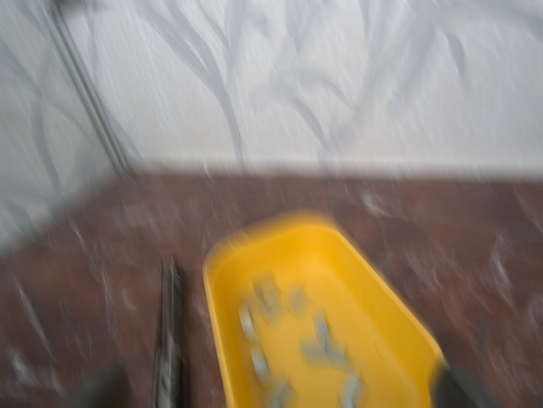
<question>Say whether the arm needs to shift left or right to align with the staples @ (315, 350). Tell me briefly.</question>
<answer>Right, judging by the image.</answer>
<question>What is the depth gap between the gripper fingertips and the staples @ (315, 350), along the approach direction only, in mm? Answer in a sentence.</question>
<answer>The staples @ (315, 350) are 153 millimetres ahead.</answer>
